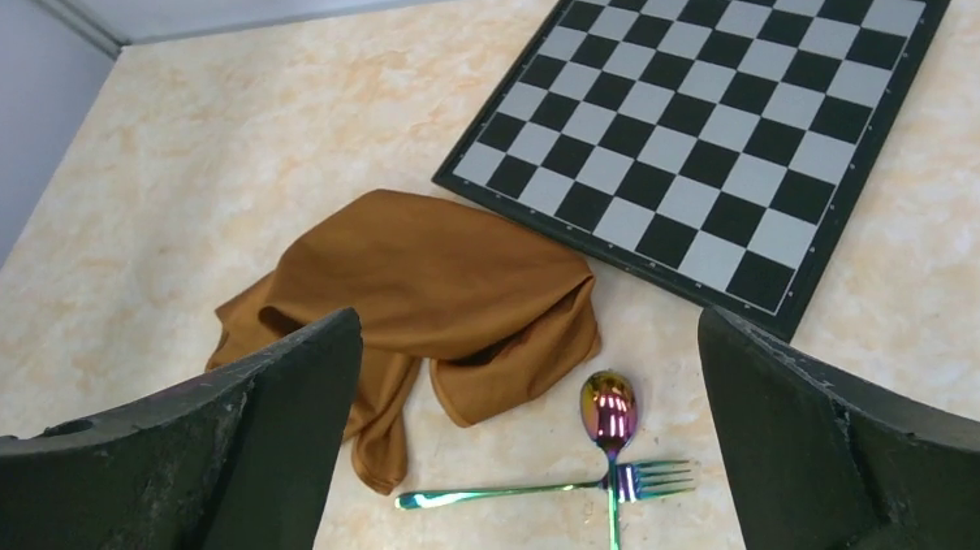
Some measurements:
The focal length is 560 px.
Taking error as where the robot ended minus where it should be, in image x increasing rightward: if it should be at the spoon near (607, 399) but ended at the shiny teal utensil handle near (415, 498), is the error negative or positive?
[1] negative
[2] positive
1
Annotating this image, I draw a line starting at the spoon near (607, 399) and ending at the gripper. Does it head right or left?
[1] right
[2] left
2
